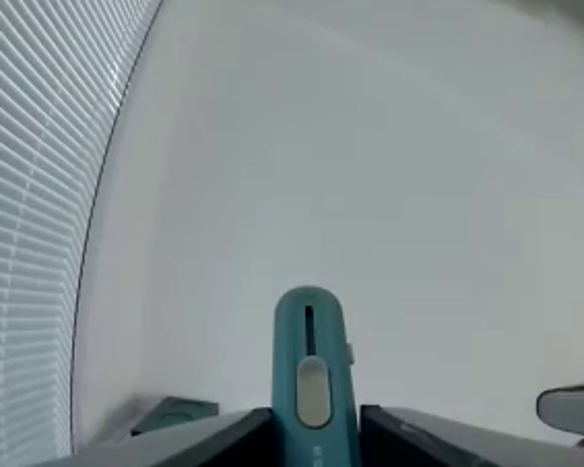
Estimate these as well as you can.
[request] Out of the spot at pixel column 240, row 75 and the teal utility knife near column 318, row 430, which one is the farther away?
[reply] The spot at pixel column 240, row 75
[request] As seen in the photo, which lies farther from the camera: the spot at pixel column 552, row 87 or the spot at pixel column 440, row 253?
[reply] The spot at pixel column 552, row 87
[request] From where this photo was taken, how far away is the spot at pixel column 320, row 372? No need to be exact.
[reply] Roughly 102 millimeters
